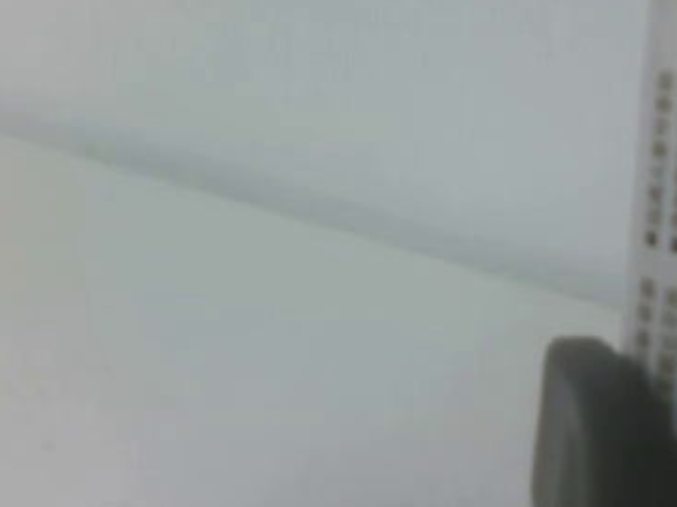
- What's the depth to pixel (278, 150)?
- Close to 591 millimetres.
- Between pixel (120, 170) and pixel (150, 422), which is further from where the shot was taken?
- Pixel (120, 170) is the farther one.
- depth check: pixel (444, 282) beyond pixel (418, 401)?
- yes
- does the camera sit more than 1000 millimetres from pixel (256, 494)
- no
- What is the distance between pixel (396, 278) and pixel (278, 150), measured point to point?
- Best guess: 104 millimetres.
